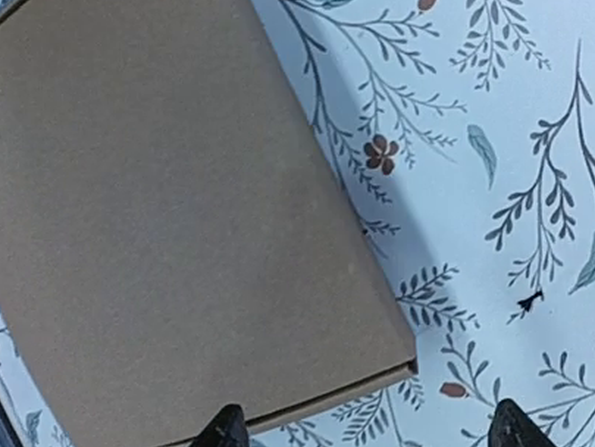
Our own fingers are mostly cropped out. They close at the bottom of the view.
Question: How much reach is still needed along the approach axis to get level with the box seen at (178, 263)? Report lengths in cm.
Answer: 7.4 cm in the pointing direction.

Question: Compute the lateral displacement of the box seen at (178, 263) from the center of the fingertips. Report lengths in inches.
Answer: Should be 2.6 in to the left.

